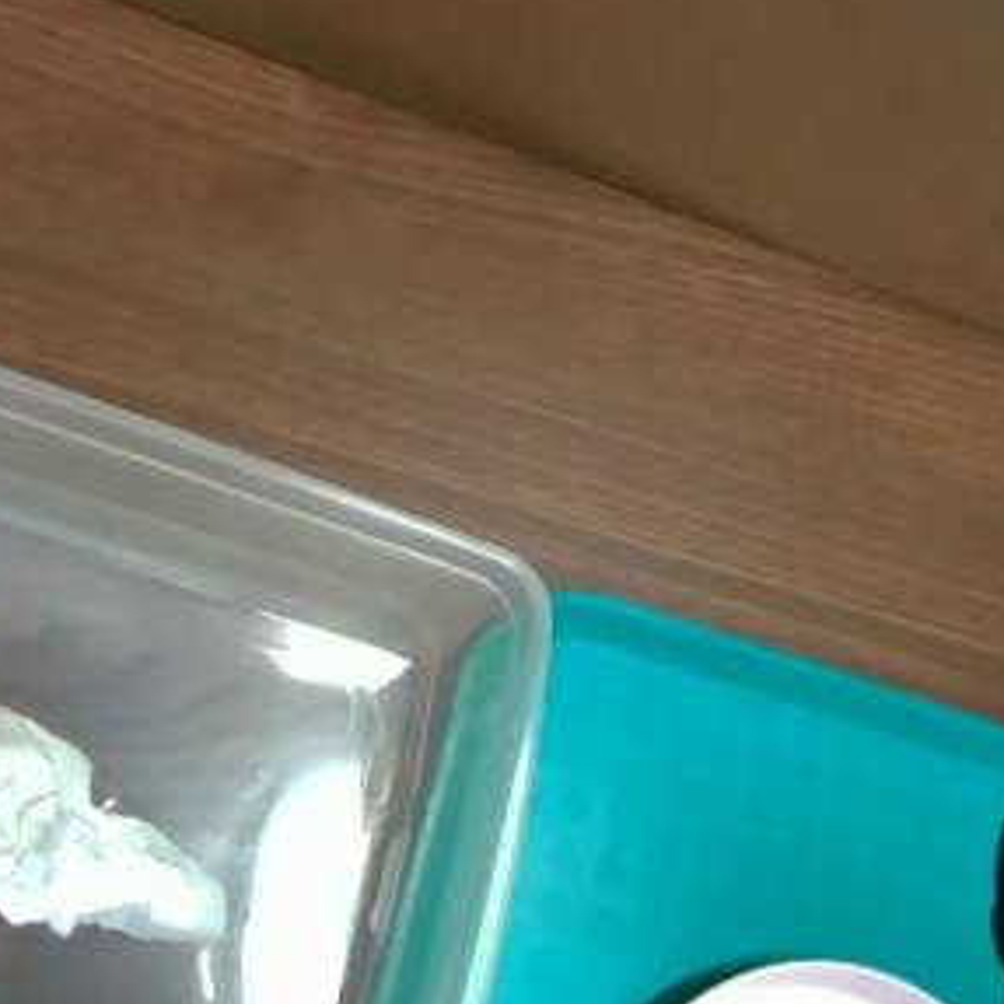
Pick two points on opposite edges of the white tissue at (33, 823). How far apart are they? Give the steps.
Physical span: about 5.8 cm
Edges: (19, 716), (48, 924)
Span in pixels = sqrt((48 - 19)^2 + (924 - 716)^2) = 210 px
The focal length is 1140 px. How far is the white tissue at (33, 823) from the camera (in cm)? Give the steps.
Distance = focal length * physical span / span in pixels = 1140 * 5.8 / 210 = 31.5 cm
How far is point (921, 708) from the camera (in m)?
0.446
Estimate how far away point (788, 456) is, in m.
0.492
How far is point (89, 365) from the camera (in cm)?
42.2
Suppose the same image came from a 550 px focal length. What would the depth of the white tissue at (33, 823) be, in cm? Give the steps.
Distance = focal length * physical span / span in pixels = 550 * 5.8 / 210 = 15.2 cm
